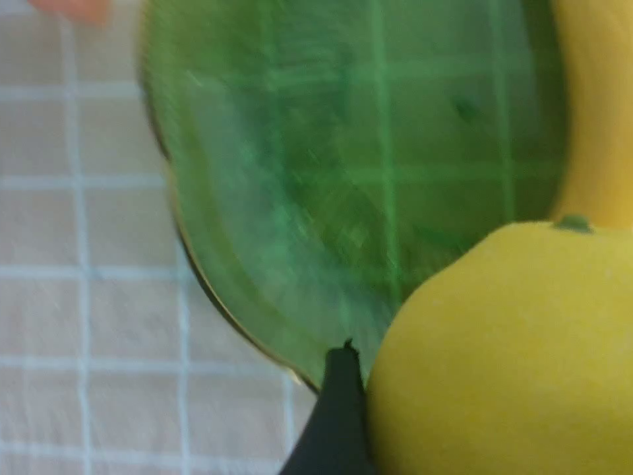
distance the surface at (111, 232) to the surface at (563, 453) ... 23.3 centimetres
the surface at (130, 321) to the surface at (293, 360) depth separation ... 4.6 centimetres
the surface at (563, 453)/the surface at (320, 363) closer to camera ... The surface at (563, 453)
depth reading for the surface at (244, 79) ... 26.2 centimetres
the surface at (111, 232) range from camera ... 27.5 centimetres
